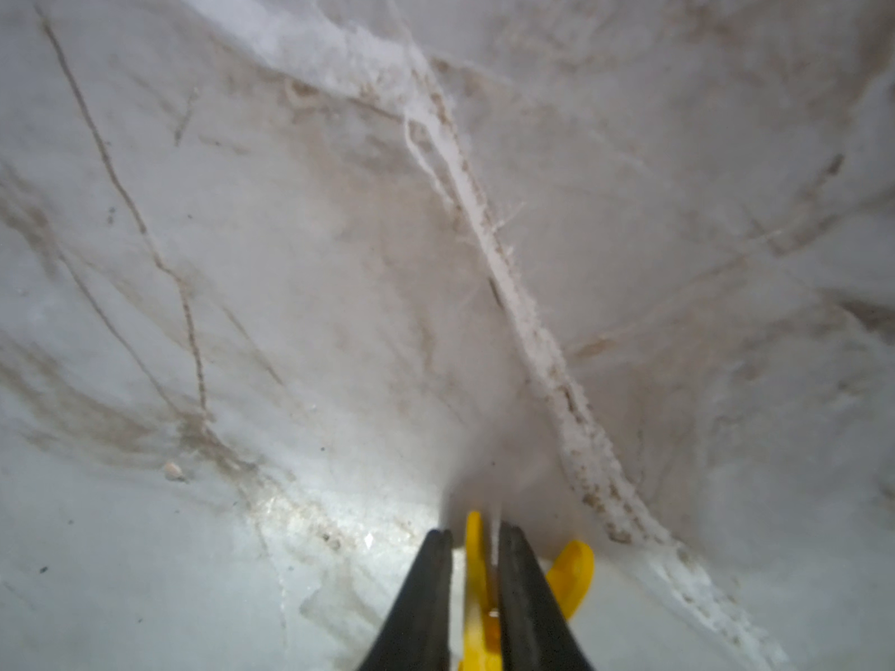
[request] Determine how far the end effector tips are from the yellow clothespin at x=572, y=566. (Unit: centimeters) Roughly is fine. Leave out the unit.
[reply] 2
